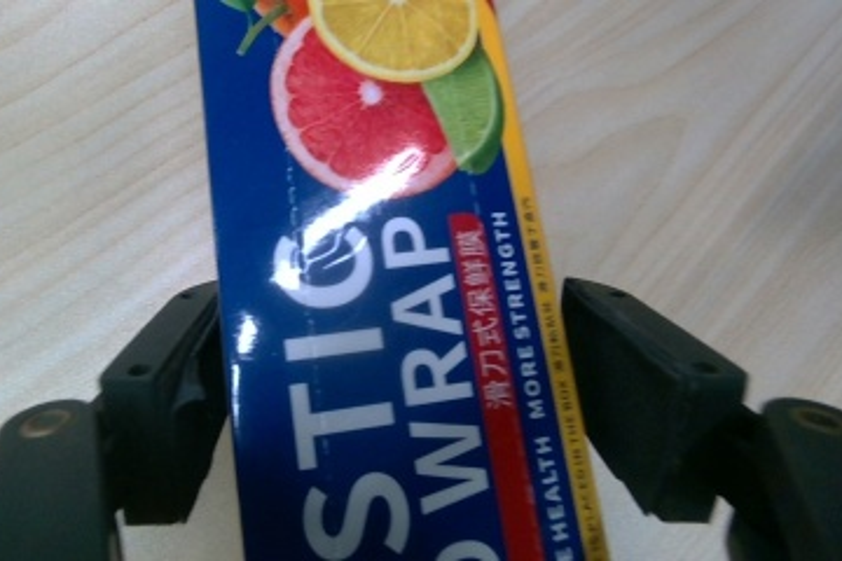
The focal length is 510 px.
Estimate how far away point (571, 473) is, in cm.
7.4
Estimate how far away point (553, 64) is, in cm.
15.0
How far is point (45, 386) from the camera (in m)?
0.11
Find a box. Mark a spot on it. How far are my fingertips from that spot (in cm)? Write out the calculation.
Where the fingertips would meet: pixel (391, 314), depth ≈ 11.4 cm
Box: pixel (403, 234), depth ≈ 7.7 cm
Ahead = object depth - fingertip depth = 7.7 - 11.4 = -3.7 cm
Right of the fingertips ≈ -0.1 cm
Down from the fingertips ≈ -1.4 cm
Distance = √(ahead² + right² + down²) = √((-3.7)² + (-0.1)² + (-1.4)²) = 4.0 cm
